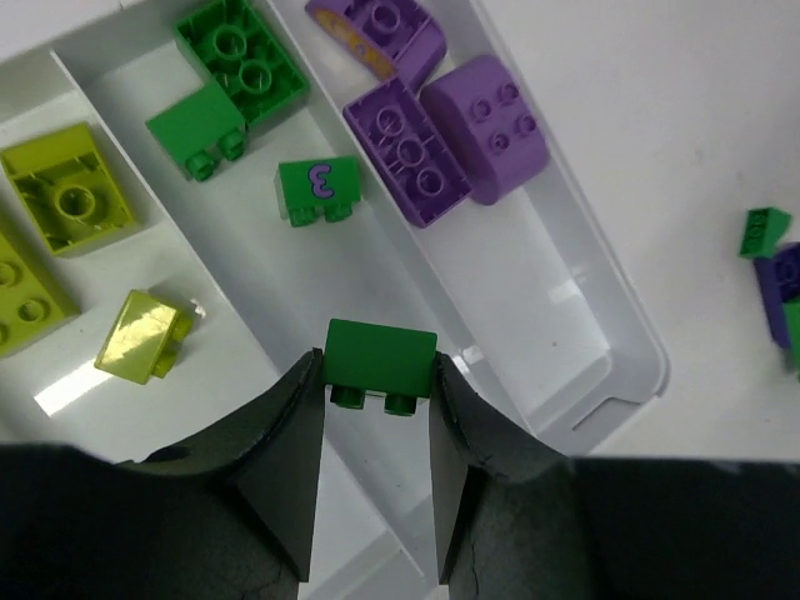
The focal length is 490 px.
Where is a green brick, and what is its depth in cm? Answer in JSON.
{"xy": [381, 358], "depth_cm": 14.0}
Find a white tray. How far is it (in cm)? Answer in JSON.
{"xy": [613, 351], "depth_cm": 28.1}
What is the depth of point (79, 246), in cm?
18.4
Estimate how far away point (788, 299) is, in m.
0.316
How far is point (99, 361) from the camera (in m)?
0.179
